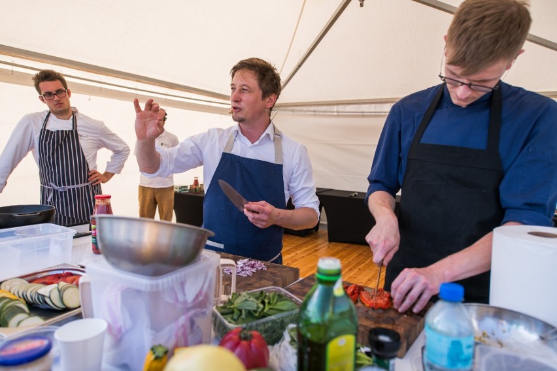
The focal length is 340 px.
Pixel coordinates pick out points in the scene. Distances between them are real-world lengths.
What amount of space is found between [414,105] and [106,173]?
11.2ft

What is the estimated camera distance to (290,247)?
593 cm

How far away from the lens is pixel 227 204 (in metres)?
2.06

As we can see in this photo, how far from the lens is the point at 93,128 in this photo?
12.1 feet

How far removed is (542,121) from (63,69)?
4637 millimetres

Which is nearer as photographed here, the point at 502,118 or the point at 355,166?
the point at 502,118

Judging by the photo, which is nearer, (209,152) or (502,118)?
(502,118)

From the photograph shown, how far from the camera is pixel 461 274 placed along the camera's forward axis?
1.18m

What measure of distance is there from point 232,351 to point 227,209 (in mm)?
1338

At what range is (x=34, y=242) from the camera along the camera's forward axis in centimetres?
162

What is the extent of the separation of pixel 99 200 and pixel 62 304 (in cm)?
84

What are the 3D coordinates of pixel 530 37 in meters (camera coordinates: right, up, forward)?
(2.35, 1.38, 3.20)

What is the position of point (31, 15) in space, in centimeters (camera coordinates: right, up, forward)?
(-223, 154, 311)

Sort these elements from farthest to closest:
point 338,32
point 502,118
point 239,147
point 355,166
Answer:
point 355,166 → point 338,32 → point 239,147 → point 502,118

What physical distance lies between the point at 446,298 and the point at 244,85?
5.91ft

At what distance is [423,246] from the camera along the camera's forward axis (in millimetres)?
1538

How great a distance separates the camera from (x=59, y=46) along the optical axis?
141 inches

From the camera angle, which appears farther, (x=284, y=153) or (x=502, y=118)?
(x=284, y=153)

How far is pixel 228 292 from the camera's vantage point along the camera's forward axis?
139 centimetres

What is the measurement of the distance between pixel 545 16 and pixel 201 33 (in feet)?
11.8

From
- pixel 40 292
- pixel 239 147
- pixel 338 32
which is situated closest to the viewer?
pixel 40 292

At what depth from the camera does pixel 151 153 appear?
78.5 inches

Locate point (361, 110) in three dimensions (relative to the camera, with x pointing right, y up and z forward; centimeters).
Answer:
(138, 125, 573)
